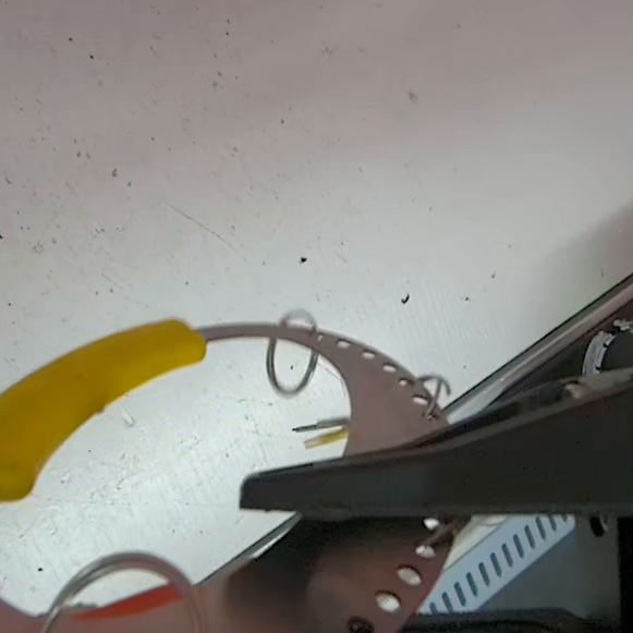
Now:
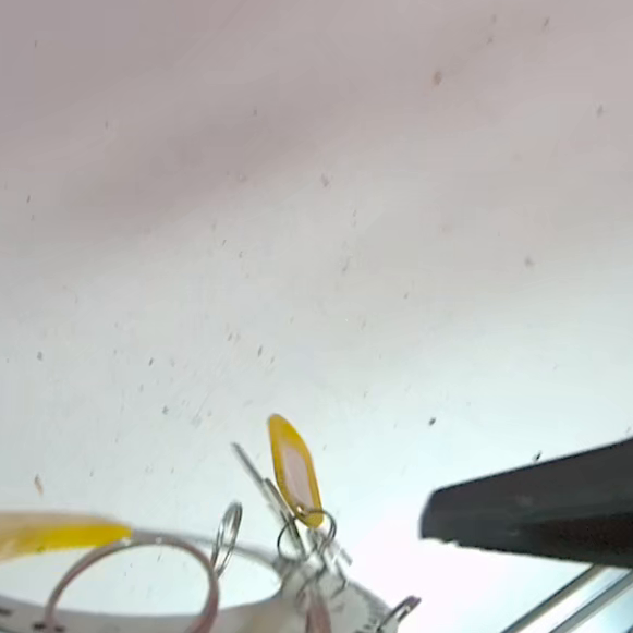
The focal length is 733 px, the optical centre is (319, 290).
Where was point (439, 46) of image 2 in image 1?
out of view
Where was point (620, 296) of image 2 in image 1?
[498, 140]
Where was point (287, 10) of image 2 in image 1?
out of view
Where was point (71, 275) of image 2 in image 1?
out of view
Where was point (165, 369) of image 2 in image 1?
out of view
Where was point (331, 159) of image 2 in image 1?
out of view
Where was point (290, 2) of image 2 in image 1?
out of view
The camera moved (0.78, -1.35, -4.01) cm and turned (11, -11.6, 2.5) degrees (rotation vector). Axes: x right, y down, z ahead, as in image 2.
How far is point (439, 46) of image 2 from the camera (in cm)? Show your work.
Same point in image 1: out of view, so can't triangulate
Estimated depth ≈ 51.9 cm
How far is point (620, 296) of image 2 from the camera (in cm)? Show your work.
Same point in image 1: (498, 140)
Lens distortion: small, but non-square pixels can throw off triangulation
Estimated depth ≈ 52.0 cm
